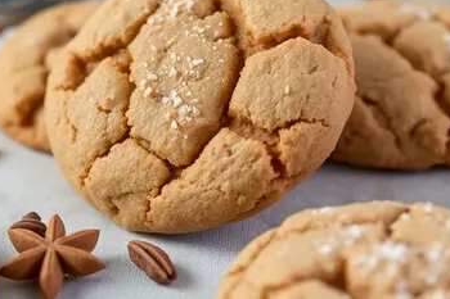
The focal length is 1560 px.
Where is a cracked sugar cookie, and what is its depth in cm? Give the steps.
Location: (198, 94)
Endpoints: (59, 166), (340, 22)
Apparent size = √((340 − 59)² + (166 − 22)²) = 316 px
True size ≈ 8.5 cm
Depth = focal length × true size ÷ apparent size = 1560 × 8.5 ÷ 316 = 42.0 cm
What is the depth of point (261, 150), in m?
0.41
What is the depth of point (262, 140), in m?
0.41
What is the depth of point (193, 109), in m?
0.41
